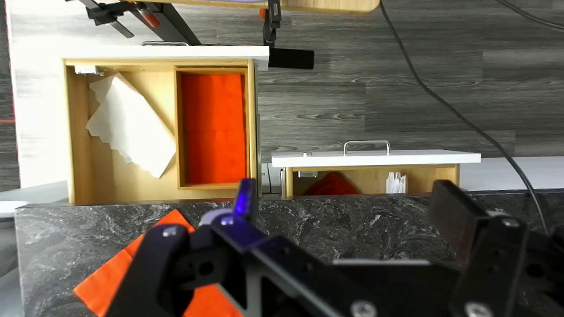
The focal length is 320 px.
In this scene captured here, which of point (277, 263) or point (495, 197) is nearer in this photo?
point (277, 263)

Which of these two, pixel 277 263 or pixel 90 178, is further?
pixel 90 178

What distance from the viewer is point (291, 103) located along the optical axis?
1513 mm

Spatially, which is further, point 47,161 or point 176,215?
point 47,161

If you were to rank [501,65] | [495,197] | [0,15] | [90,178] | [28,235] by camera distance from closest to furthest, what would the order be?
[28,235] < [495,197] < [90,178] < [0,15] < [501,65]

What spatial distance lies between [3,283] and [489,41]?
212.5 centimetres

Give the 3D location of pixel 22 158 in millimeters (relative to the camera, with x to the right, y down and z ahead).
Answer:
(-1135, -3, 1404)

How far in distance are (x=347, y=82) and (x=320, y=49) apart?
0.202 m

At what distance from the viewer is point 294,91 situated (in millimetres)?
1509

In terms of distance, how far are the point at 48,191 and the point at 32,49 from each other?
0.778m

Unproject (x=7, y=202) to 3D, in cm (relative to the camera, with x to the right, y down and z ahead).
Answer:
(-63.8, 10.0, 74.7)

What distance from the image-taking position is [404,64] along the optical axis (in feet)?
5.046

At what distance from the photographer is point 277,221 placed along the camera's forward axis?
61.2 cm

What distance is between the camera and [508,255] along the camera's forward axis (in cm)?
9.1

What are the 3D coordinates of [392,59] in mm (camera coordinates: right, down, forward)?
(513, -473, 1531)

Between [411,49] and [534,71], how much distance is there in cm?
64.2

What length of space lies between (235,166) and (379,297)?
0.680 metres

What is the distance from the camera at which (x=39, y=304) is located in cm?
59.5

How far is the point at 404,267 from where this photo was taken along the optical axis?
9.7cm

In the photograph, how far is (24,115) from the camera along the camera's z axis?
139.2 cm

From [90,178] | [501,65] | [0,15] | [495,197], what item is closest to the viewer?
[495,197]

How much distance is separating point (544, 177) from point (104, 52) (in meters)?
1.393

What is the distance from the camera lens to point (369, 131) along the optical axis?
155.7 cm
